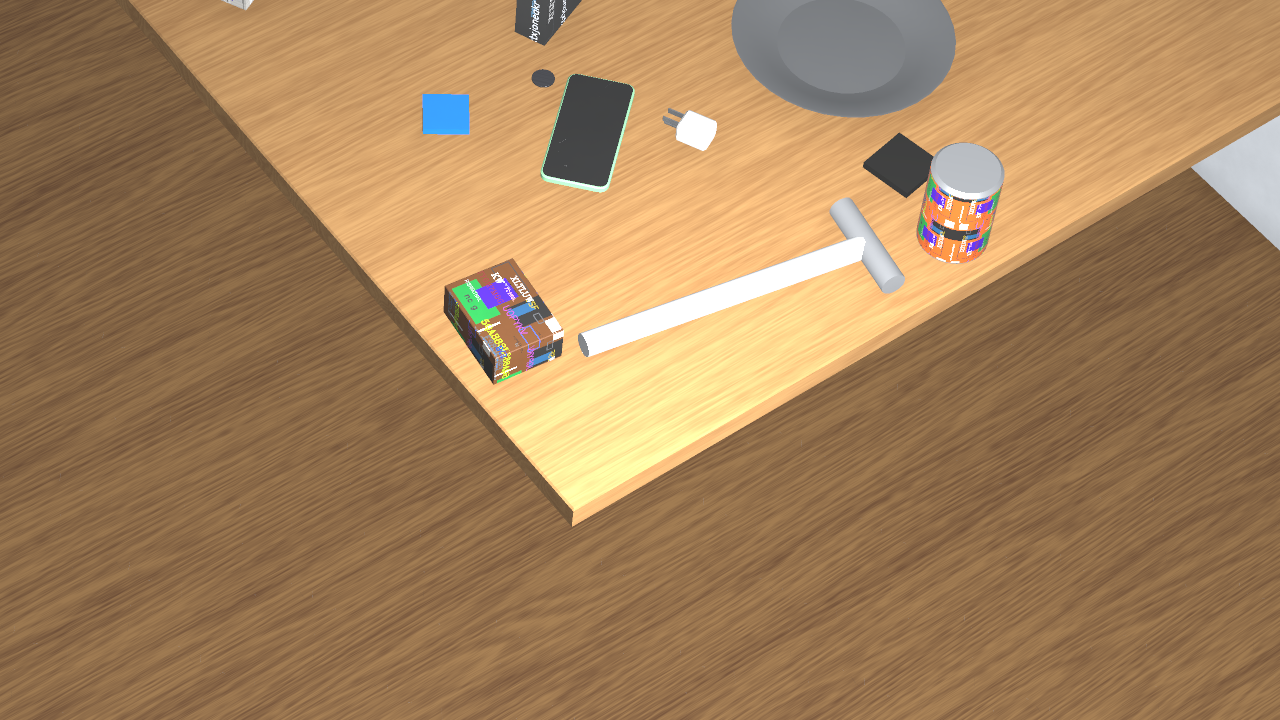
Please tell me the depth of the plate @ (846, 51) as seen from the camera.
3.47 m

Compute the depth of the can @ (960, 202) in camera coordinates.
3.23 m

Would the surface at (107, 132) be farther from the viewpoint than the box @ (503, 321)?
yes

how far is it the tile @ (900, 165) to the can @ (960, 202)
0.16 m

camera to the tile @ (900, 165) distance pls
3.37 m

Give the depth of the surface at (626, 106) relative to the camera.
3.39 m

